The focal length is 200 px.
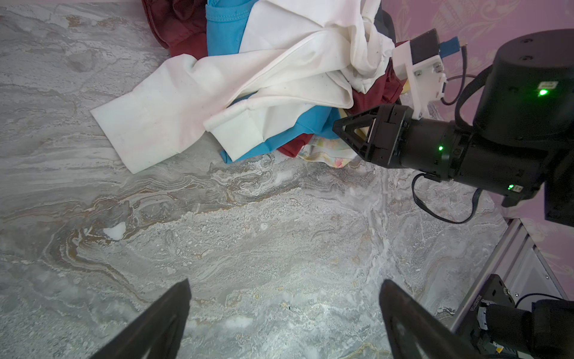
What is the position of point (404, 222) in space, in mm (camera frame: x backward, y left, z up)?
(-394, -234, -85)

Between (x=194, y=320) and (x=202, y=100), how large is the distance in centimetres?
26.2

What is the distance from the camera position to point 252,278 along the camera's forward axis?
272mm

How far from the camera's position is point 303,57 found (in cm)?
25.8

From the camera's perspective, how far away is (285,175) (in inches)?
13.07

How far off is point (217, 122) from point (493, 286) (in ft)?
1.988

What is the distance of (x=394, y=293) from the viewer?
0.084 metres

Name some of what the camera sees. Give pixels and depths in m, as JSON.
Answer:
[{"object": "blue cloth", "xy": [310, 124], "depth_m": 0.298}, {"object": "white shirt", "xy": [279, 71], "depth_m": 0.261}]

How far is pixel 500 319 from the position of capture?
1.164ft

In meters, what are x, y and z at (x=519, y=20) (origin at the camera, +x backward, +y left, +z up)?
(-0.429, -0.502, 0.312)

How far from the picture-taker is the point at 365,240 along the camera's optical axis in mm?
351

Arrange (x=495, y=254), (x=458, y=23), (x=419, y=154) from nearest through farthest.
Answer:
1. (x=419, y=154)
2. (x=495, y=254)
3. (x=458, y=23)

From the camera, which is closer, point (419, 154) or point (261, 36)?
point (419, 154)

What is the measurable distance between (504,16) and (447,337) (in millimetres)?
690

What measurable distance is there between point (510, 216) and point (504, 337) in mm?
358

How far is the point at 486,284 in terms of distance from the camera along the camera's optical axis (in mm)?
419

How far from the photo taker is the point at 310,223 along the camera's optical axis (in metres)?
0.323

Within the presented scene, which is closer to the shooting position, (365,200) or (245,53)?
(245,53)
